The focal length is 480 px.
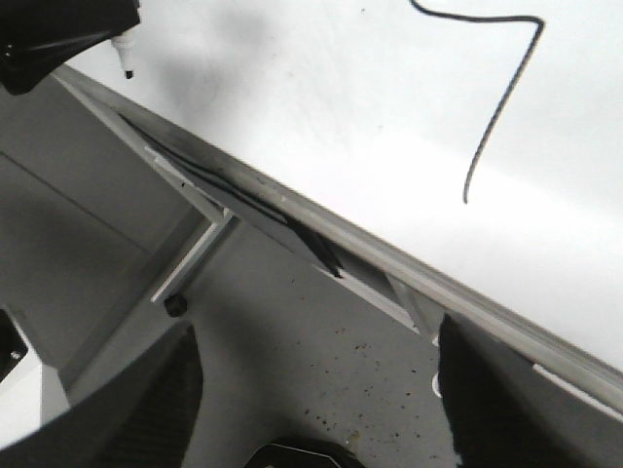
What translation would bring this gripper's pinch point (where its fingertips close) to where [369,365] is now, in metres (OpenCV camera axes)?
(0.126, 0.301, 1.008)

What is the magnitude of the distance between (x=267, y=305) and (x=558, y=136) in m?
1.144

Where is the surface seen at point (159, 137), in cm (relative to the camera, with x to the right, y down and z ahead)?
(-15.0, -8.2, 45.8)

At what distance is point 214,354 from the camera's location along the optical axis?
1.289m

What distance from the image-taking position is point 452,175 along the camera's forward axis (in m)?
0.255

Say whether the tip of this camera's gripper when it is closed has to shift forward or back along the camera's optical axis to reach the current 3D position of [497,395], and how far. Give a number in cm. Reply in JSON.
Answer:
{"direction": "back", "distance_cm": 3.7}

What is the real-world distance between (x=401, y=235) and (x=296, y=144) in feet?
0.324

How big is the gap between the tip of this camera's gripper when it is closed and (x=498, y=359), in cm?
4.5

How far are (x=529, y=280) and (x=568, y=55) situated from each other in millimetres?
108

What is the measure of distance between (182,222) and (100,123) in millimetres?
398

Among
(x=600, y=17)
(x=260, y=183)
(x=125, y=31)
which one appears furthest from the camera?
(x=260, y=183)

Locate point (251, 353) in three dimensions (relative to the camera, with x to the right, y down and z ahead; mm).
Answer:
(-167, 339, 1252)

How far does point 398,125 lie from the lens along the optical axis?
0.268 metres

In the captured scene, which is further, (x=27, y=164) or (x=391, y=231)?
(x=27, y=164)

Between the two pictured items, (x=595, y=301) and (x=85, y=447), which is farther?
(x=595, y=301)

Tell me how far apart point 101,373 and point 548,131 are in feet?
4.761

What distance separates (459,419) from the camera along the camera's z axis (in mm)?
99

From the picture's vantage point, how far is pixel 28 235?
1.116 m

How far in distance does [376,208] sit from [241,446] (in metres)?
1.028

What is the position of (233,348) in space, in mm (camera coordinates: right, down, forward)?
(-220, 333, 1277)

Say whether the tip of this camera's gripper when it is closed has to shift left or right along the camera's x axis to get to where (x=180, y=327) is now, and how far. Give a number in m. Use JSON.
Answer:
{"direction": "left", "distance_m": 0.031}

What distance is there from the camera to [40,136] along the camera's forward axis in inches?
40.48

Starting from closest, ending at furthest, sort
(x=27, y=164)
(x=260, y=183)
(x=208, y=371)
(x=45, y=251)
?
(x=260, y=183)
(x=27, y=164)
(x=45, y=251)
(x=208, y=371)

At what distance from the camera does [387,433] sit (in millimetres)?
1039

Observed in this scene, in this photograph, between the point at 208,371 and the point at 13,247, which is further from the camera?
the point at 208,371

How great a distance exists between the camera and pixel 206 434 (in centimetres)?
119.3

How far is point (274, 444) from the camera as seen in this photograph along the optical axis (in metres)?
1.047
